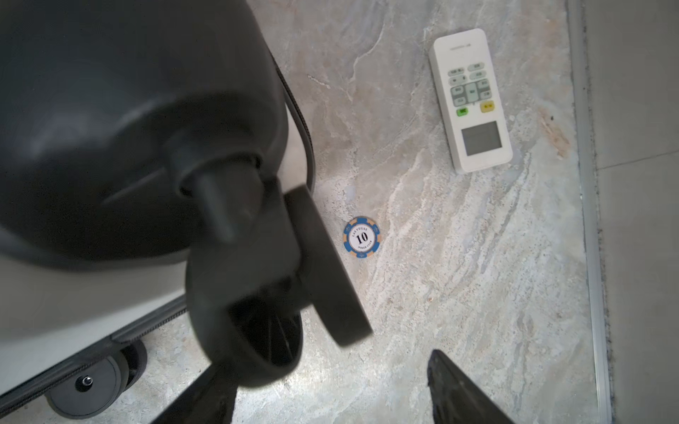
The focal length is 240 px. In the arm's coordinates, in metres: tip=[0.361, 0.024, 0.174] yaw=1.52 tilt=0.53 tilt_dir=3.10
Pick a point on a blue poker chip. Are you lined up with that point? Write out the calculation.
Blue poker chip: at (362, 236)
Where the gripper would land: (324, 288)
Error right in the picture ~ 0.040 m
Error up in the picture ~ 0.052 m
Picture right, in the arm's axes = (cos(yaw), sin(yaw)) = (cos(1.52), sin(1.52)) = (0.051, 0.999)
Picture up, in the arm's axes = (-sin(yaw), cos(yaw)) = (-0.999, 0.051)
Move = error right * picture right + error up * picture up = 0.040 * (0.051, 0.999) + 0.052 * (-0.999, 0.051) = (-0.050, 0.043) m
New position = tip + move = (0.361, 0.024) + (-0.050, 0.043) = (0.311, 0.067) m
Length of the move = sqrt((-0.050)**2 + 0.043**2) = 0.066 m
Lined up (within 0.02 m)? 0.066 >= 0.02, so no
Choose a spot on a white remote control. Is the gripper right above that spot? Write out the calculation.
White remote control: at (470, 99)
Where the gripper would land: (324, 288)
Error right in the picture ~ 0.148 m
Error up in the picture ~ 0.183 m
Picture right, in the arm's axes = (cos(yaw), sin(yaw)) = (cos(1.52), sin(1.52)) = (0.051, 0.999)
Picture up, in the arm's axes = (-sin(yaw), cos(yaw)) = (-0.999, 0.051)
Move = error right * picture right + error up * picture up = 0.148 * (0.051, 0.999) + 0.183 * (-0.999, 0.051) = (-0.175, 0.157) m
New position = tip + move = (0.361, 0.024) + (-0.175, 0.157) = (0.186, 0.181) m
Length of the move = sqrt((-0.175)**2 + 0.157**2) = 0.235 m
Lined up (within 0.02 m)? 0.235 >= 0.02, so no
